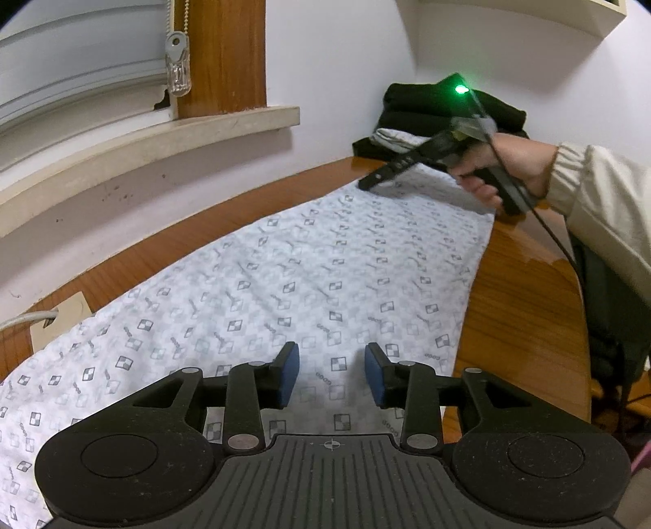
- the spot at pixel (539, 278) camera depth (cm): 24
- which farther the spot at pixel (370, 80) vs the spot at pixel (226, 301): spot at pixel (370, 80)
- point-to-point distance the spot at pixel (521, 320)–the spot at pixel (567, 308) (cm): 6
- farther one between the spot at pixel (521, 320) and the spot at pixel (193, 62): spot at pixel (193, 62)
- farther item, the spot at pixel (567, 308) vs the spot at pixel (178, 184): spot at pixel (178, 184)
